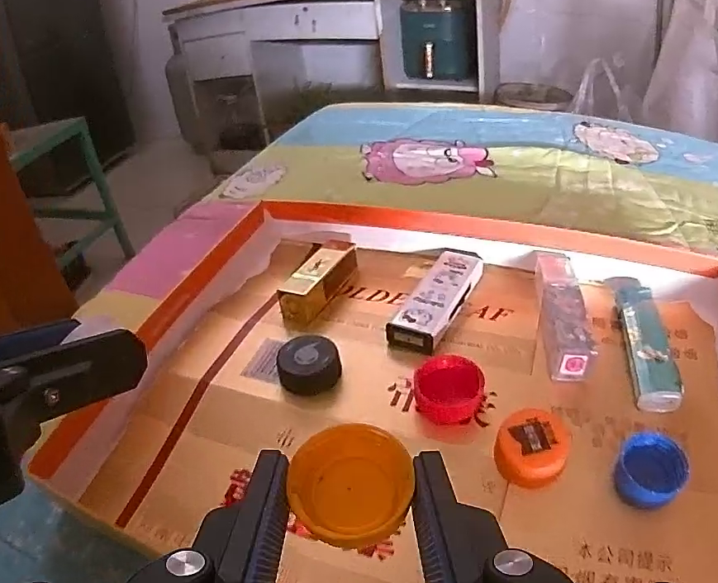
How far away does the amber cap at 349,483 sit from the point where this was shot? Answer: 11.1 centimeters.
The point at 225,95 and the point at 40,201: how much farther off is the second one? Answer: 29.2 centimeters.
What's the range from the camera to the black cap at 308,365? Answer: 22.8 centimeters.
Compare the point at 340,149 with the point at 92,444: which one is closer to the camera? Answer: The point at 92,444.
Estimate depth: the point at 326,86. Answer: 196.9 centimeters.
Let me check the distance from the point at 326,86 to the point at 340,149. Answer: 164.5 centimeters.
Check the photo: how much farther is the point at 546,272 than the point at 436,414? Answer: 5.6 centimeters.
